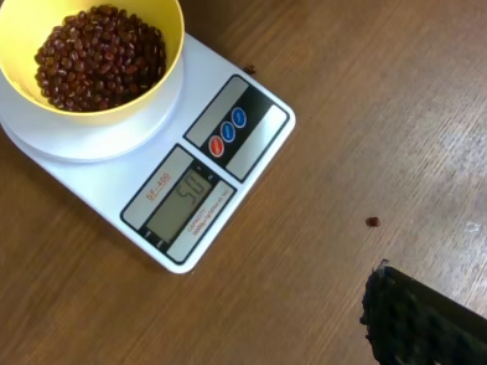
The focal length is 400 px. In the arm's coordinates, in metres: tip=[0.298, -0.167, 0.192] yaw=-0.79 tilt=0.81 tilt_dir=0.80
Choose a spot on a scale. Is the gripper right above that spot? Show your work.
Scale: pixel (164, 168)
Spot straight below the gripper: (186, 287)
Offset right in the picture: about -0.017 m
Offset up in the picture: about 0.081 m
Picture right, in the arm's axes = (cos(yaw), sin(yaw)) = (cos(-0.79), sin(-0.79)) = (0.704, -0.710)
Picture up, in the arm's axes = (-sin(yaw), cos(yaw)) = (0.710, 0.704)
Move = offset right * picture right + offset up * picture up = -0.017 * (0.704, -0.710) + 0.081 * (0.710, 0.704) = (0.046, 0.069) m
New position = tip + move = (0.298, -0.167) + (0.046, 0.069) = (0.344, -0.098) m
Length of the move = sqrt(0.046^2 + 0.069^2) = 0.083 m
Lined up (within 0.02 m)? 0.083 >= 0.02, so no
